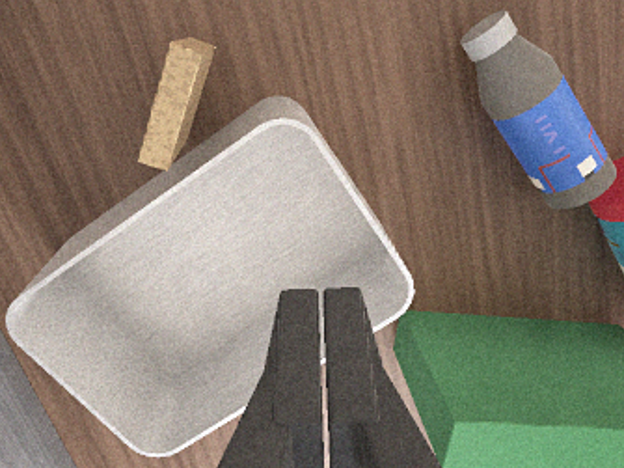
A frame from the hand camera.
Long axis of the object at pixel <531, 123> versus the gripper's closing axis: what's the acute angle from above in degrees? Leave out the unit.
54

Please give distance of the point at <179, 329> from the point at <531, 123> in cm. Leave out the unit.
28.3

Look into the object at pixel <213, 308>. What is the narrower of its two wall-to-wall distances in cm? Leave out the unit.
13.3

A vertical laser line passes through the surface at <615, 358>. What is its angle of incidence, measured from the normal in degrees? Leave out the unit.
90

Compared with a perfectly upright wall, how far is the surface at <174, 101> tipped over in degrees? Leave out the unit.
89

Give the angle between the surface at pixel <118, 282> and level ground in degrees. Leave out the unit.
0

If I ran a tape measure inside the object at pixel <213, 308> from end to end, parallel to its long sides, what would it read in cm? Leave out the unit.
20.2

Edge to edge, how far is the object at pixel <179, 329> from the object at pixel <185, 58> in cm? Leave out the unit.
0.7

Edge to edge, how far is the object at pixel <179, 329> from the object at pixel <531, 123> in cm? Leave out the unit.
9.5

